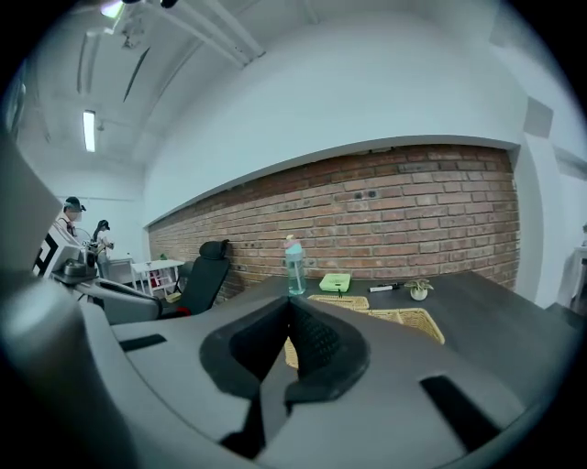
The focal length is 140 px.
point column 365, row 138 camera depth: 0.52 m.
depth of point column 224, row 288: 1.17 m.
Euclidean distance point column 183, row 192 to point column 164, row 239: 1.41 m.
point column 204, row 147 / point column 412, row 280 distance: 1.80 m.
